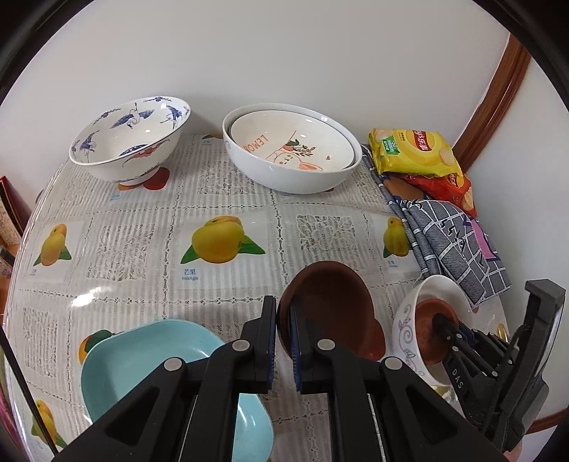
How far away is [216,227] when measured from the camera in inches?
9.03

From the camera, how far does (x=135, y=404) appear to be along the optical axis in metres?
0.042

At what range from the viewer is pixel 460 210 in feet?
0.995

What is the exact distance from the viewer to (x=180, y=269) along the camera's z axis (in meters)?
0.203

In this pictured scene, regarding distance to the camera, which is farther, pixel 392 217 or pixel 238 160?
pixel 392 217

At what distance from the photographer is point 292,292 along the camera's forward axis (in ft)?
0.380

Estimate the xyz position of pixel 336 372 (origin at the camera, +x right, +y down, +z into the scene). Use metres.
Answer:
(0.018, 0.040, 0.061)

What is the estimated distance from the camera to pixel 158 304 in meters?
0.181

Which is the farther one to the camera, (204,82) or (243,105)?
(243,105)

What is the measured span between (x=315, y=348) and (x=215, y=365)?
0.120 ft

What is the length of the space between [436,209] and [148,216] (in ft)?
1.368

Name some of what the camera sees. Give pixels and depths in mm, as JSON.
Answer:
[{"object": "blue-and-white crane bowl", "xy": [131, 139], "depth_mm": 259}, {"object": "large white bowl", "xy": [284, 174], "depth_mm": 226}, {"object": "brown clay dish", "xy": [330, 302], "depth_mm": 133}, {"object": "light blue dish", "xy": [142, 359], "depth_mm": 140}, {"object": "LEMON plate", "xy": [294, 141], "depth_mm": 338}]

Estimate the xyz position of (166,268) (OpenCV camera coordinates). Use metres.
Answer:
(-0.116, 0.021, 0.200)

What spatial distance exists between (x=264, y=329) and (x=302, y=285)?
4.3cm

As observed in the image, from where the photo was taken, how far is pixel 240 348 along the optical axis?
0.242 feet

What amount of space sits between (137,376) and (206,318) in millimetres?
88

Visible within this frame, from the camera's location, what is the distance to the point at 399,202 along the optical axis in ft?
1.037

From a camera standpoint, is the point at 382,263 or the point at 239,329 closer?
the point at 239,329
